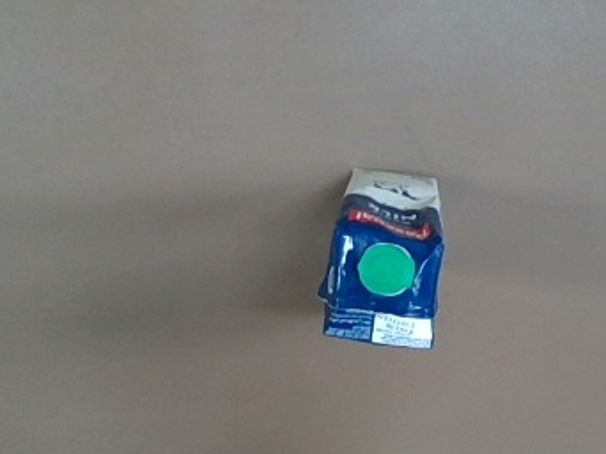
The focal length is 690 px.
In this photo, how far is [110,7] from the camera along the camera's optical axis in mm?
607

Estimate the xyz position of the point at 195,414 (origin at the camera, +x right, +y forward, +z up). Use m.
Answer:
(-0.101, 0.678, -0.180)

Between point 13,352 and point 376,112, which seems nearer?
point 376,112

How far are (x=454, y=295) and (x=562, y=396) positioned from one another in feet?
0.484

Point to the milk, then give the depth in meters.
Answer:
[383,259], 0.416 meters

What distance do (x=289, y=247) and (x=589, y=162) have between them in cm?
28.0

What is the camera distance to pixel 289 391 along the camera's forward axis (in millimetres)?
662

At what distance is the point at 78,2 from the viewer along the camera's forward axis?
60.9cm

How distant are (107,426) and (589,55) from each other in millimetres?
566

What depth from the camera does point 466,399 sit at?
644 mm

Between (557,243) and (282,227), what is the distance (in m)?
0.250

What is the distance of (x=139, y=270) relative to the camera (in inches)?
25.73

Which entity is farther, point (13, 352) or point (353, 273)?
point (13, 352)

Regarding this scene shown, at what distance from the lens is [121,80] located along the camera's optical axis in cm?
61.9

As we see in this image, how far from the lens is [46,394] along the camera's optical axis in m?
0.691

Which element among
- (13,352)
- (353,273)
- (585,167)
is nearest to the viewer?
(353,273)

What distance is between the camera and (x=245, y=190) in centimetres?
62.6

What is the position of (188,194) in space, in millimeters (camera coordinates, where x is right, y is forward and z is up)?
(-100, 633, 29)
